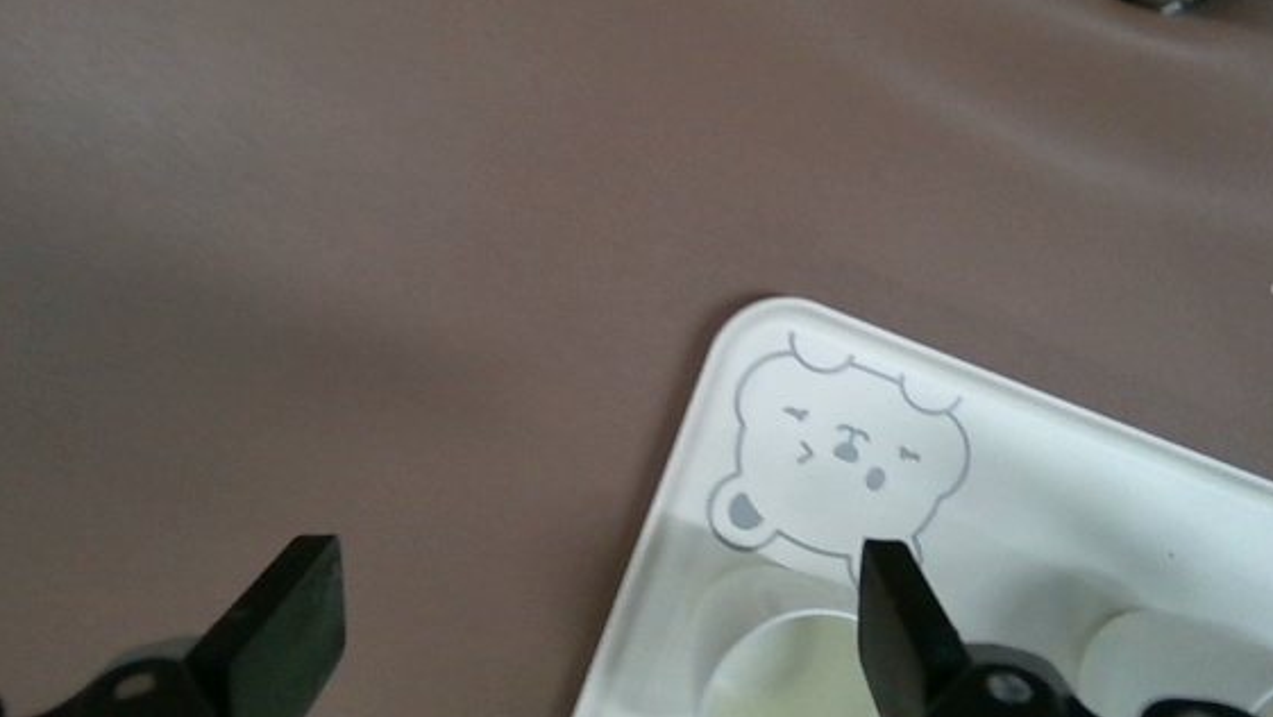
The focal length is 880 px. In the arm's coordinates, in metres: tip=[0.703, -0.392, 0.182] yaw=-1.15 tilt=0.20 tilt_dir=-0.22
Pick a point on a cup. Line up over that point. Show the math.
Cup: at (788, 711)
Spot straight below the gripper: (574, 447)
Error right in the image ≈ 0.084 m
Error up in the image ≈ -0.107 m
Image right, in the arm's axes = (cos(yaw), sin(yaw)) = (cos(-1.15), sin(-1.15)) = (0.408, -0.913)
Image up, in the arm's axes = (-sin(yaw), cos(yaw)) = (0.913, 0.408)
Move = error right · image right + error up · image up = 0.084 · (0.408, -0.913) + (-0.107) · (0.913, 0.408) = (-0.063, -0.120) m
Goal = tip + move = (0.703, -0.392) + (-0.063, -0.120) = (0.640, -0.512) m
Distance to move = √((-0.063)² + (-0.120)²) = 0.136 m
Already lined up (within 0.02 m)? 0.136 ≥ 0.02, so no
